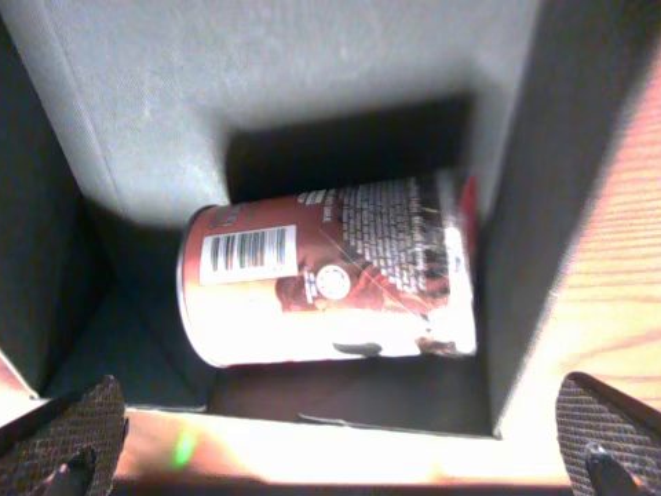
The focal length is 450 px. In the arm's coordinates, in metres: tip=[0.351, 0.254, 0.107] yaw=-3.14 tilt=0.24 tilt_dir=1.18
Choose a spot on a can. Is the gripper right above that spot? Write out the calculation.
Can: at (324, 273)
Where the gripper would land: (354, 223)
Error right in the picture ≈ -0.009 m
Error up in the picture ≈ -0.013 m
Picture right, in the arm's axes = (cos(yaw), sin(yaw)) = (cos(-3.14), sin(-3.14)) = (-1.000, -0.002)
Picture up, in the arm's axes = (-sin(yaw), cos(yaw)) = (0.002, -1.000)
Move = error right · picture right + error up · picture up = -0.009 · (-1.000, -0.002) + (-0.013) · (0.002, -1.000) = (0.009, 0.013) m
New position = tip + move = (0.351, 0.254) + (0.009, 0.013) = (0.360, 0.267) m
Distance to move = √(0.009² + 0.013²) = 0.016 m
Lined up (within 0.02 m)? 0.016 < 0.02, so yes
